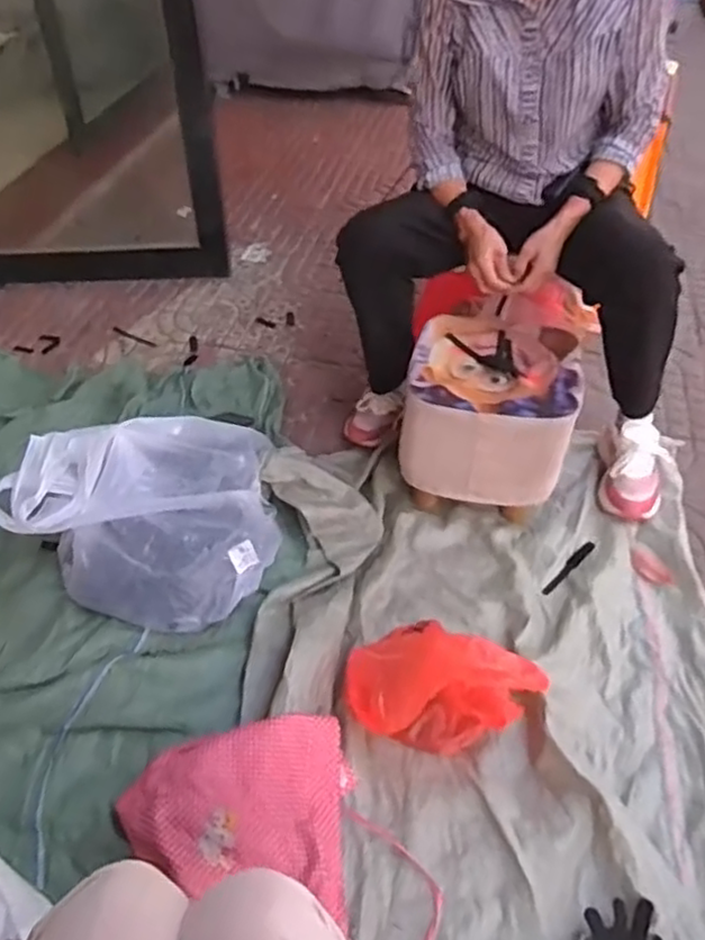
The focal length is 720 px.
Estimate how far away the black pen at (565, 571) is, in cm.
116.6
